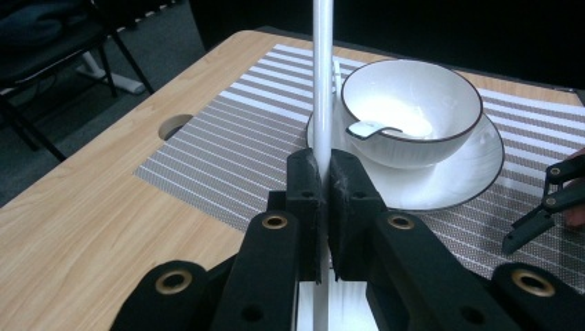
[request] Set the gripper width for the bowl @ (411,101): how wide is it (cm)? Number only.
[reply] 10.9
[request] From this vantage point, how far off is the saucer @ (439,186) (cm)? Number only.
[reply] 26.9
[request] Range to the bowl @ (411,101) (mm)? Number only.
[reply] 293
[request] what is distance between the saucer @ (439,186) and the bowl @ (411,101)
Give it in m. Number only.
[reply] 0.087
